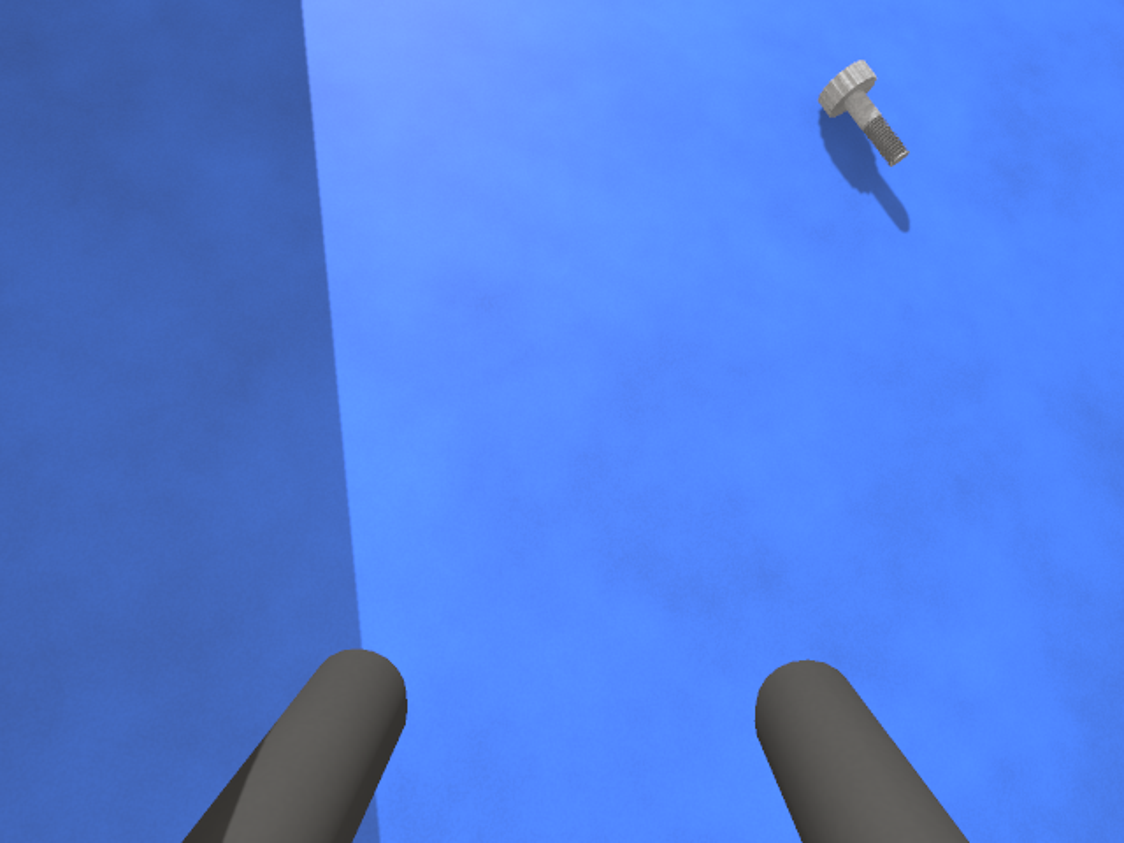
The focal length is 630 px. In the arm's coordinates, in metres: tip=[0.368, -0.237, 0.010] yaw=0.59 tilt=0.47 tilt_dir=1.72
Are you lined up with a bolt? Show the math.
Bolt: at (861, 109)
Spot straight below the gripper: (515, 654)
Gap right in the image ≈ 0.119 m
Gap up in the image ≈ 0.191 m
Image right, in the arm's axes = (cos(yaw), sin(yaw)) = (cos(0.59), sin(0.59)) = (0.831, 0.556)
Image up, in the arm's axes = (-sin(yaw), cos(yaw)) = (-0.556, 0.831)
Move = gap right × image right + gap up × image up = 0.119 × (0.831, 0.556) + 0.191 × (-0.556, 0.831) = (-0.007, 0.225) m
Goal = tip + move = (0.368, -0.237) + (-0.007, 0.225) = (0.361, -0.012) m
Length of the move = √((-0.007)² + 0.225²) = 0.225 m
Lined up (within 0.02 m)? 0.225 ≥ 0.02, so no
